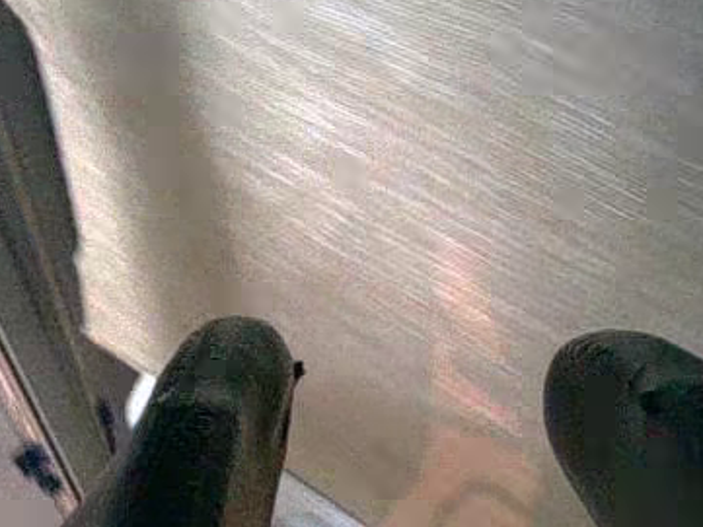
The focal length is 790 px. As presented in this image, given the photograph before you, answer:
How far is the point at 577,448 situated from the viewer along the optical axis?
9.3 cm

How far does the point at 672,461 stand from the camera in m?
0.07

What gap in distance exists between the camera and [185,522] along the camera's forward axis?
0.06m

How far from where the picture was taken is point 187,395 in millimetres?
75

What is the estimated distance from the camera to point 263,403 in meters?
0.08
